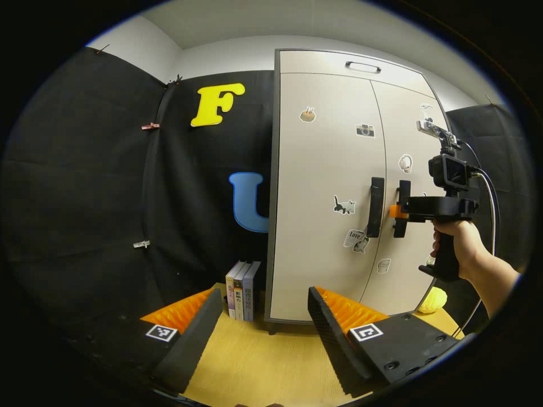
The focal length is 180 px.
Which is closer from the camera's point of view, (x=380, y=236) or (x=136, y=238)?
(x=380, y=236)

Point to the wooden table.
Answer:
[254, 362]

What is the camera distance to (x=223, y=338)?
1.506 feet

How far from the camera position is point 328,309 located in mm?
99

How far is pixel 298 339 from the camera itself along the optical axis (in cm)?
46.2

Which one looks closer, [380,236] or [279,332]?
[380,236]

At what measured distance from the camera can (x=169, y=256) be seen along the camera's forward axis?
2.781 ft

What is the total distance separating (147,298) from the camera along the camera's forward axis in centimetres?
68.4

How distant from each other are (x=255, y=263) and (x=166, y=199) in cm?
57.1

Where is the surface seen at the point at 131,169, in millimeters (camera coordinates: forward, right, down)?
(646, -650, -186)

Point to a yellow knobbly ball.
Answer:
(432, 298)

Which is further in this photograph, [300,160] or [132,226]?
[132,226]

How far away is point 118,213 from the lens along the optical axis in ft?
1.922

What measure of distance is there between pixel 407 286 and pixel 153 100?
141.2cm

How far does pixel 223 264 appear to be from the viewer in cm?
87.0

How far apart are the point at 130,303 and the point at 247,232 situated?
76.6 centimetres

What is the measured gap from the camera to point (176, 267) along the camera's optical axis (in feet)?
2.837

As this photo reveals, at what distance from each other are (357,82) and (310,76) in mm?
130

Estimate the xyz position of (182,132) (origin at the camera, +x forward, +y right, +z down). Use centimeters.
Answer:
(78.3, -45.2, -41.7)

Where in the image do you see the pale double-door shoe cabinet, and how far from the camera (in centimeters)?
(324,186), 38.4 centimeters
